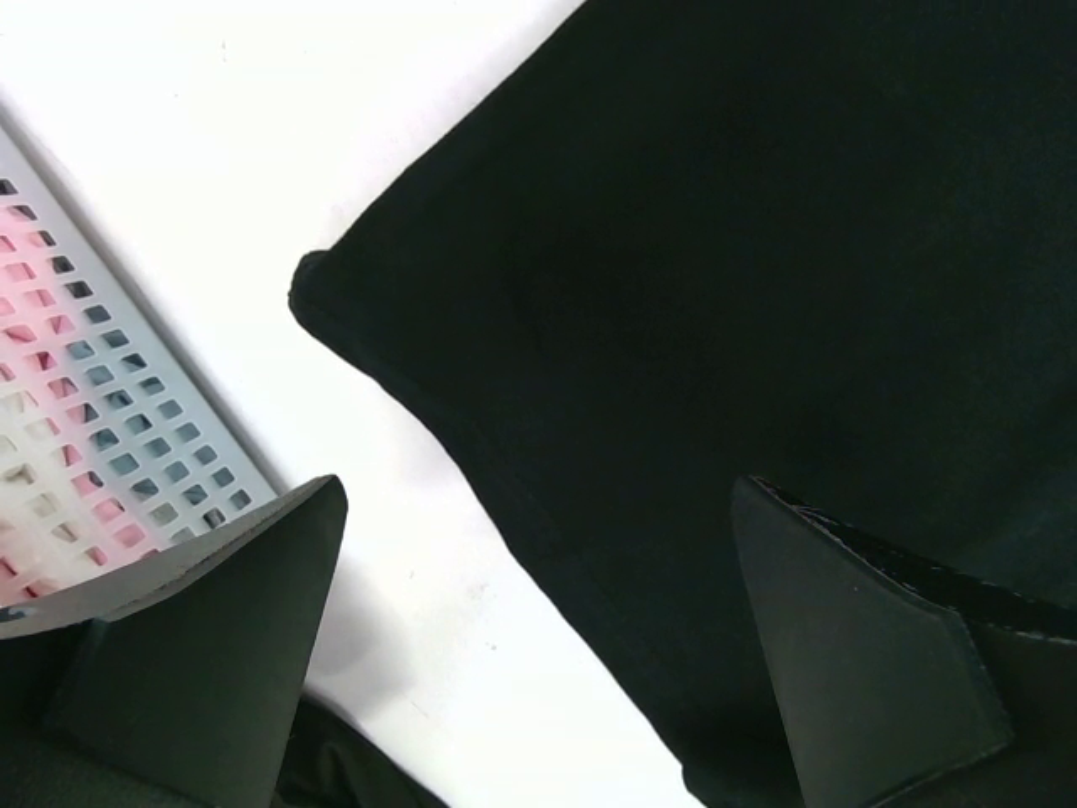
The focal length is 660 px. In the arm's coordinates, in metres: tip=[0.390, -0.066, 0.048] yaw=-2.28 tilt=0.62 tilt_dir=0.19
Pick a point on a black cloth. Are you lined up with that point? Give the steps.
Black cloth: pixel (737, 236)
Spot straight below the gripper: (599, 422)
Offset right in the picture ≈ 0.030 m
Offset up in the picture ≈ 0.053 m
Picture right, in the arm's axes = (cos(yaw), sin(yaw)) = (cos(-2.28), sin(-2.28)) = (-0.651, -0.759)
Picture up, in the arm's axes = (-sin(yaw), cos(yaw)) = (0.759, -0.651)
Move = offset right · picture right + offset up · picture up = 0.030 · (-0.651, -0.759) + 0.053 · (0.759, -0.651) = (0.021, -0.057) m
New position = tip + move = (0.390, -0.066) + (0.021, -0.057) = (0.411, -0.123) m
Distance to move = √(0.021² + (-0.057)²) = 0.061 m
Lined up (within 0.02 m)? 0.061 ≥ 0.02, so no
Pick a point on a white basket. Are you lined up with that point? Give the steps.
White basket: pixel (122, 463)
Spot straight below the gripper: (599, 422)
Offset right in the picture ≈ -0.149 m
Offset up in the picture ≈ -0.032 m
Picture right, in the arm's axes = (cos(yaw), sin(yaw)) = (cos(-2.28), sin(-2.28)) = (-0.651, -0.759)
Picture up, in the arm's axes = (-sin(yaw), cos(yaw)) = (0.759, -0.651)
Move = offset right · picture right + offset up · picture up = -0.149 · (-0.651, -0.759) + (-0.032) · (0.759, -0.651) = (0.073, 0.134) m
New position = tip + move = (0.390, -0.066) + (0.073, 0.134) = (0.463, 0.068) m
Distance to move = √(0.073² + 0.134²) = 0.153 m
Lined up (within 0.02 m)? 0.153 ≥ 0.02, so no
